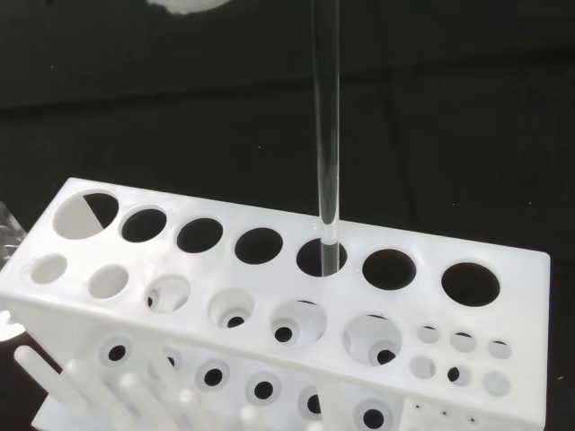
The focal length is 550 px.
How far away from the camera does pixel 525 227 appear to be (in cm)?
33.7

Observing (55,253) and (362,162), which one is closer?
(55,253)

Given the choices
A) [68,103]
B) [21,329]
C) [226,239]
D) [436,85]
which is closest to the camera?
[226,239]

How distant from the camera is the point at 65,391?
269 mm

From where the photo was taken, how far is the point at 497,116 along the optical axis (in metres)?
0.402

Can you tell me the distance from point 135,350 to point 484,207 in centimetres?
22.8

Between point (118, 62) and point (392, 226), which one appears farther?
point (118, 62)

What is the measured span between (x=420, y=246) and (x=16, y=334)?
24.2 centimetres

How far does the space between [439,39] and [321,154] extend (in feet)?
1.074

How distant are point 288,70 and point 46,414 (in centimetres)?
31.5

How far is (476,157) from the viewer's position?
14.88 inches

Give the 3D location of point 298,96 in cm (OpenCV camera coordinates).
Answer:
(0.7, -9.7, 44.3)

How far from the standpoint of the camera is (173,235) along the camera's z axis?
0.815ft

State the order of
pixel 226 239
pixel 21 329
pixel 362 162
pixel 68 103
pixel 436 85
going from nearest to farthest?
pixel 226 239 → pixel 21 329 → pixel 362 162 → pixel 436 85 → pixel 68 103

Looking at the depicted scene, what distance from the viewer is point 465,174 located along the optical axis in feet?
1.211

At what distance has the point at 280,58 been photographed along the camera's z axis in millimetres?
478

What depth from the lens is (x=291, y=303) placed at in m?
0.222

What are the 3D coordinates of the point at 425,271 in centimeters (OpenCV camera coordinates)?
(5.4, 2.2, 22.1)

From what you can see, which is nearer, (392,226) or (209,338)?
(209,338)

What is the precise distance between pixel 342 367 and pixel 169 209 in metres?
0.113

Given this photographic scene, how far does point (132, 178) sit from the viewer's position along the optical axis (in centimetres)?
40.4

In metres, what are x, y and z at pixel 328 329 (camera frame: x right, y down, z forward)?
(0.015, 0.043, 0.209)

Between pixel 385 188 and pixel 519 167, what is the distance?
3.51 inches
